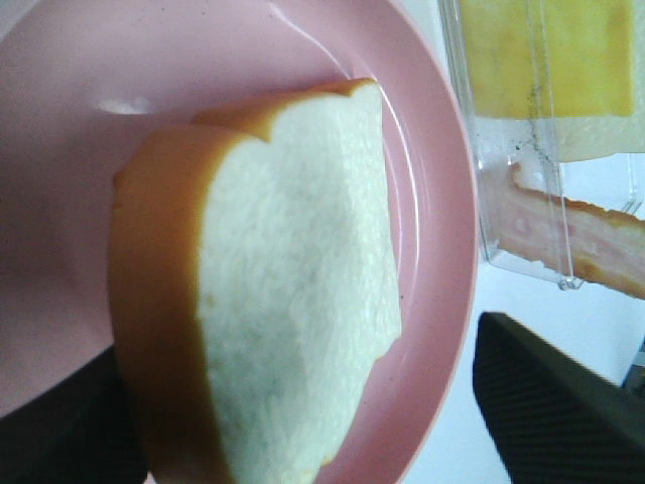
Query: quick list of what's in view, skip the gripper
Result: pink plate, bread, clear plastic container, yellow cheese-like slice, bacon-like strip
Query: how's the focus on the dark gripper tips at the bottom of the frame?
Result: blurry, out of focus
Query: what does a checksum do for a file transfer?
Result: It lets you check that the data wasn't corrupted along the way.
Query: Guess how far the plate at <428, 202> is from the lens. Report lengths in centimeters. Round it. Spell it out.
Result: Twenty-three centimetres.
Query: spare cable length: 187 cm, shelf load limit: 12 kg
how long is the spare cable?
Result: The spare cable is 187 cm long.
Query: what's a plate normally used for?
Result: serving or holding food
